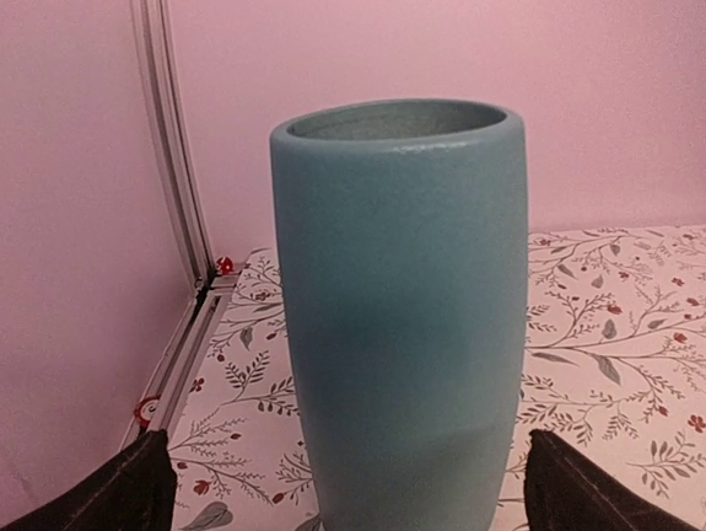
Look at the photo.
- In this image, which is closer: the point at (478, 405) or the point at (603, 267)? Tell me briefly.
- Pretty sure it's the point at (478, 405).
- Based on this photo, what's the distance between the point at (603, 267) and the point at (643, 386), in inches? No need to be exact. Tell me briefly.
- My estimate is 7 in.
- Check whether the distance from the camera to the point at (283, 513) exceeds 20 in. Reply YES or NO.
- NO
- In this picture, how far from the camera is the point at (643, 386), in inches? No need to be exact. Tell me briefly.
- Somewhere near 11 in.
- depth check: the point at (529, 350) beyond the point at (11, 374)? Reply YES or NO.
- YES
- The point at (22, 116) — depth, in inches? No need to be exact. Tell me briefly.
- Around 8 in.
- How far are the point at (11, 374) and the point at (22, 116) from each other, in inches? No need to be exact. Tell me briefly.
- That's roughly 7 in.
